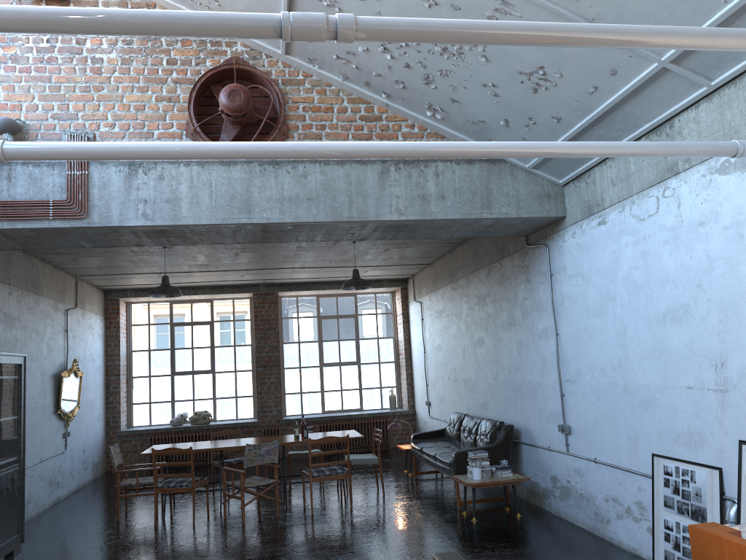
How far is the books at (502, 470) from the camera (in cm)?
809.6
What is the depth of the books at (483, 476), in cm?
808.0
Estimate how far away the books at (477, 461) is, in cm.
811.7
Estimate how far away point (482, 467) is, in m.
8.096
